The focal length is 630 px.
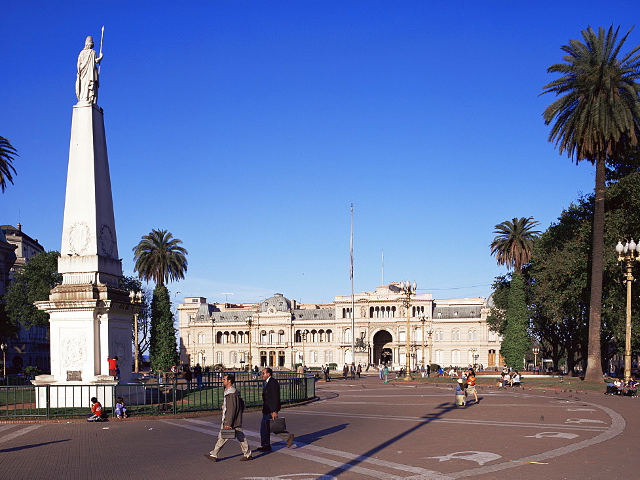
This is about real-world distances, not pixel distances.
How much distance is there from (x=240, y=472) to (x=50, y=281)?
167 feet

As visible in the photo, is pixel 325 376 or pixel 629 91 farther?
pixel 325 376

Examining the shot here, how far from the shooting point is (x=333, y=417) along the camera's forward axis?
1980 cm

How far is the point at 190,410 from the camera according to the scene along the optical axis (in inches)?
802

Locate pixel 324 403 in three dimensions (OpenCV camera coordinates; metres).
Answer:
(0.19, 6.81, 26.24)

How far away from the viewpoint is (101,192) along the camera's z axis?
2213cm

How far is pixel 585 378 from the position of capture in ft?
123

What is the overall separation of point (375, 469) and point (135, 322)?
4939cm

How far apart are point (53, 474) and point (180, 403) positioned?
463 inches

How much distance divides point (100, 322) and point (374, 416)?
9552mm

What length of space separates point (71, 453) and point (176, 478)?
12.4 feet

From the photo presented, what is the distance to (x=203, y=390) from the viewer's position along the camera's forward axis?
97.0 feet

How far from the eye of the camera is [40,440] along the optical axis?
14796 millimetres

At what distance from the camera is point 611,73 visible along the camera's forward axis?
36124mm

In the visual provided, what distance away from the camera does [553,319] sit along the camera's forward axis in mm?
52822

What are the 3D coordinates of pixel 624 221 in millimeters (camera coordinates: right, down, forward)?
(18913, -1179, 39226)

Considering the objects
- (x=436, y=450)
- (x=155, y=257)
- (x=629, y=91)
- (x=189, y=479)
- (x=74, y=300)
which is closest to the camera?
(x=189, y=479)

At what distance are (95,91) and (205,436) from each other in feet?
45.5

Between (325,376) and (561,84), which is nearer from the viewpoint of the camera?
(561,84)

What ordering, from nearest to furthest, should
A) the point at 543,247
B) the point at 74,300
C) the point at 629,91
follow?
the point at 74,300
the point at 629,91
the point at 543,247

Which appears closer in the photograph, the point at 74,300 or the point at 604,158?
the point at 74,300

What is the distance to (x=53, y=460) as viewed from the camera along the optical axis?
40.2 ft

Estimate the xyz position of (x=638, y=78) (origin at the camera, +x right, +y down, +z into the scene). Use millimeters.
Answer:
(18190, -9244, 36099)
